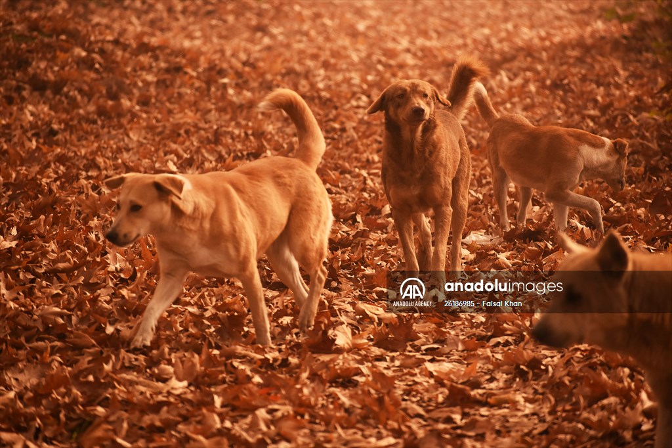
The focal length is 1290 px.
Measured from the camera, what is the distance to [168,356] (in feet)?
32.4

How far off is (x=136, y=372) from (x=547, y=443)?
3.22 metres

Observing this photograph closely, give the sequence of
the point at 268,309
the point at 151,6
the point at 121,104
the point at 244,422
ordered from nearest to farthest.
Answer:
the point at 244,422
the point at 268,309
the point at 121,104
the point at 151,6

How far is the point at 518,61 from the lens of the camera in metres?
32.5

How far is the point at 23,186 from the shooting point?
16578 mm

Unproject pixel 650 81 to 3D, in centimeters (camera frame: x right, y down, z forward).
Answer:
(653, -295, 2672)

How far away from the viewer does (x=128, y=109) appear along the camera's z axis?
2422 cm

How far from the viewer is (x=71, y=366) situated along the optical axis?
9680mm

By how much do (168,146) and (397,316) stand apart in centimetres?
1027

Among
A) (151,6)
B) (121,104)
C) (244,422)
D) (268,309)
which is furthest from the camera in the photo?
(151,6)

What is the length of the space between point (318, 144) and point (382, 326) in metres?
2.02

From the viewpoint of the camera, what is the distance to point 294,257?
11.2 metres

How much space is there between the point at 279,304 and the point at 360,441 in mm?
4287

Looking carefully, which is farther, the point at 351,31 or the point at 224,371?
the point at 351,31

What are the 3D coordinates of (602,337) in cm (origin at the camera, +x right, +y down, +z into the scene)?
(152, 65, 734)

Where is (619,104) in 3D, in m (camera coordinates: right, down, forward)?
(5.29, -2.22, 24.05)

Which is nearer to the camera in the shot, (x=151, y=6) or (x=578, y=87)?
(x=578, y=87)

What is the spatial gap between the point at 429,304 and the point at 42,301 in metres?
3.65

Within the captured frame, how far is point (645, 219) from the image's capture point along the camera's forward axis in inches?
587

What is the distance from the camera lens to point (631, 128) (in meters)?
21.6

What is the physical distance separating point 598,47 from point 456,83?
18395 millimetres

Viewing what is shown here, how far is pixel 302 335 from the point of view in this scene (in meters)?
11.0

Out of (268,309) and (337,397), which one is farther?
(268,309)
